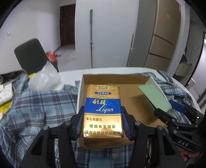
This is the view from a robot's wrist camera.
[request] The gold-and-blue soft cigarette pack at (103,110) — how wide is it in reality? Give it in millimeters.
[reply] Looks like 50 mm.
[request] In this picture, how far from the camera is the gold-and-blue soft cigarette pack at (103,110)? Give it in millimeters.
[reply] The depth is 104 mm.
